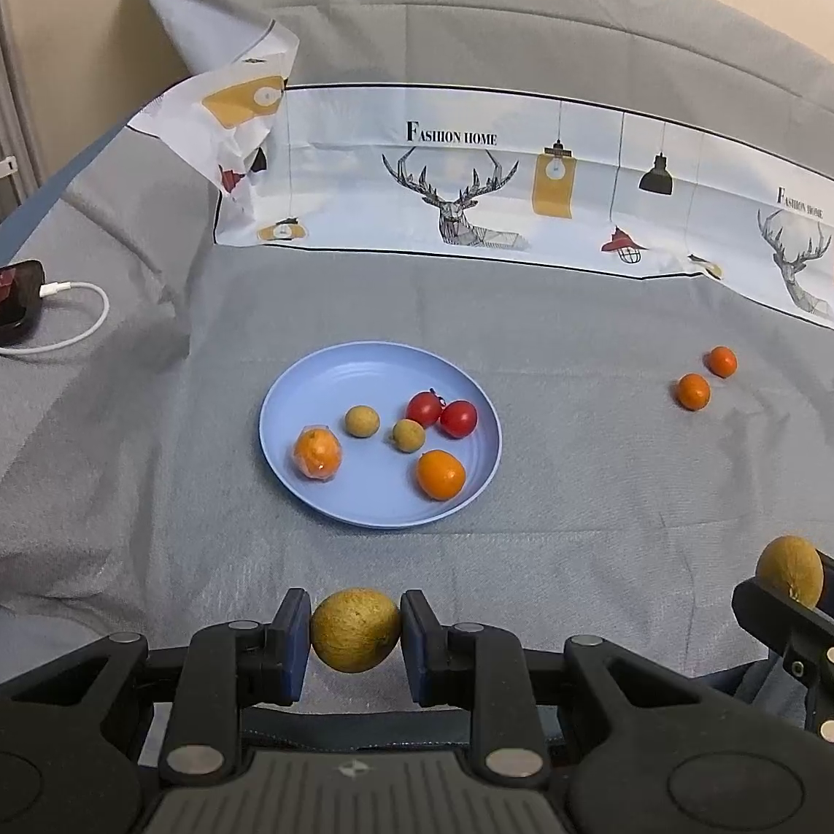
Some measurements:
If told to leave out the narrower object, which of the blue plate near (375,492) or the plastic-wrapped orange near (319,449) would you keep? The blue plate
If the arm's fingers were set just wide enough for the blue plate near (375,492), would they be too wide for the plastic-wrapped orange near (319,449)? Yes
